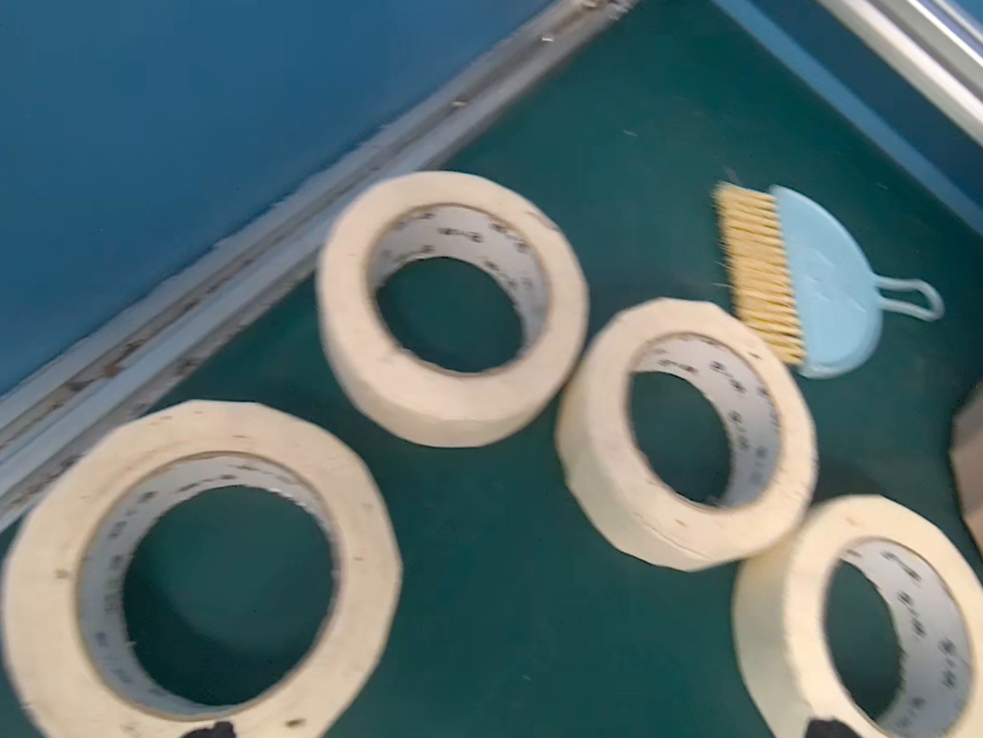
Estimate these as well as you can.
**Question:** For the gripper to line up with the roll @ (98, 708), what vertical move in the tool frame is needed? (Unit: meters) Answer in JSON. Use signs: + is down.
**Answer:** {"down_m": 0.068}

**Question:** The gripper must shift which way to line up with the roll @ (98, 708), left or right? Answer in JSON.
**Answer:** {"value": "left"}

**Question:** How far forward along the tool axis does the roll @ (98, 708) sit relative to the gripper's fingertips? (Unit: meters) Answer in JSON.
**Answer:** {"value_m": 0.048}

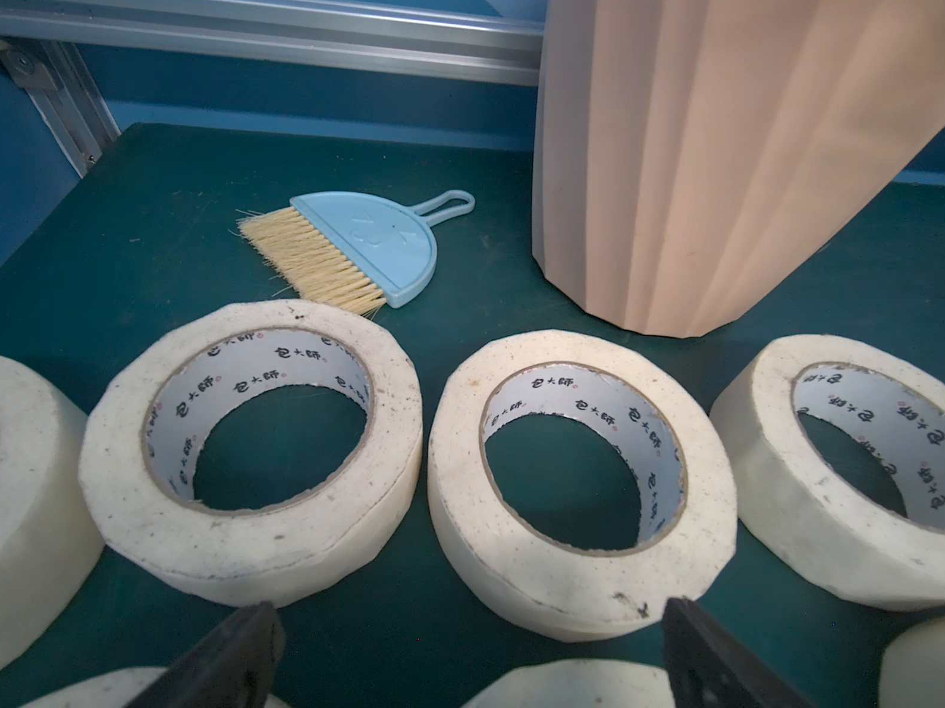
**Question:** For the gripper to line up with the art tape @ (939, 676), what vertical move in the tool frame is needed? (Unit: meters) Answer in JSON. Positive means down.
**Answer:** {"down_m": 0.050}

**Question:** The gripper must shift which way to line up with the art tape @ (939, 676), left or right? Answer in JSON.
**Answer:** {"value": "right"}

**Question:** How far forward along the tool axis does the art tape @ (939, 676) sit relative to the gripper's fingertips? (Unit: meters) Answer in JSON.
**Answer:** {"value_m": 0.008}

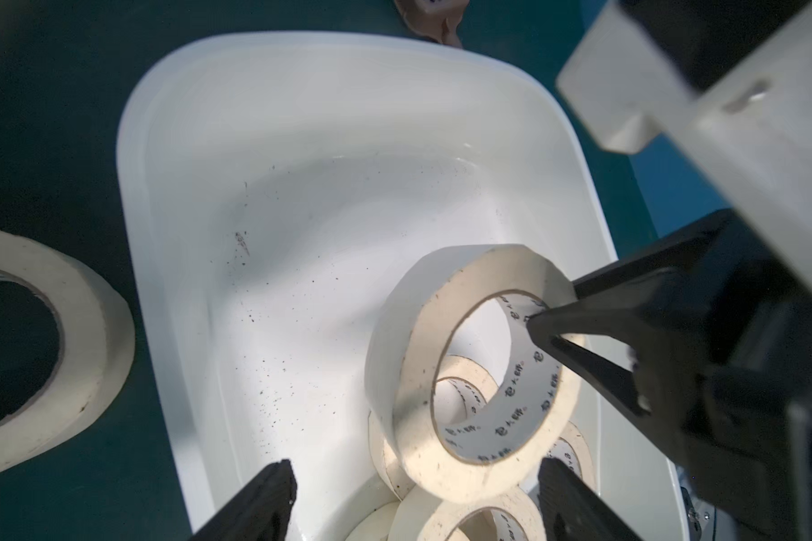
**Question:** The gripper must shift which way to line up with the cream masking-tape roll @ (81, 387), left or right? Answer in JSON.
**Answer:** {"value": "left"}

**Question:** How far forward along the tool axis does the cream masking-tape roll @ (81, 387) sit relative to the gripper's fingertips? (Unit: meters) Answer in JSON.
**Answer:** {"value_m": 0.052}

